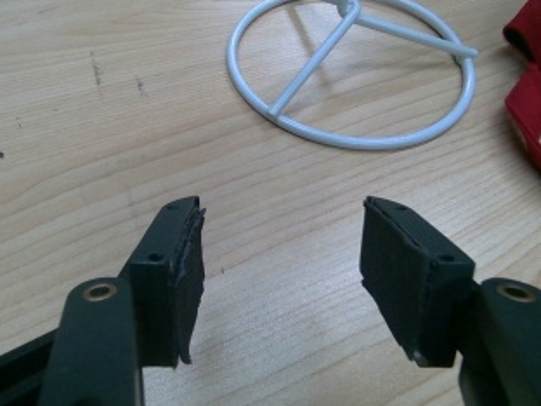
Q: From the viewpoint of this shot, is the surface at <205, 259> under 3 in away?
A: No.
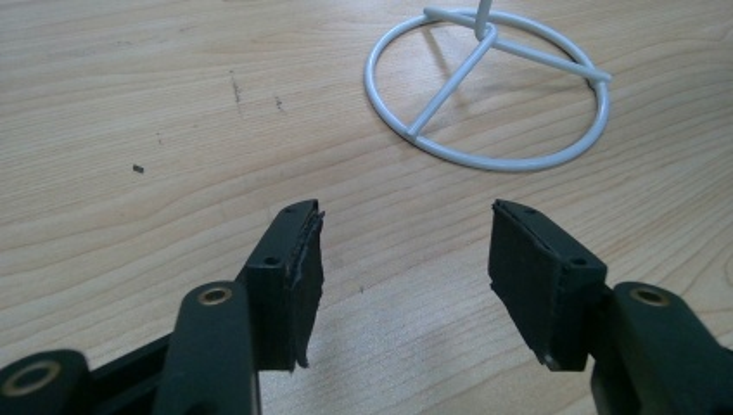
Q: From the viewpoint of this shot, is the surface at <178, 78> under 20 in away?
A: Yes.
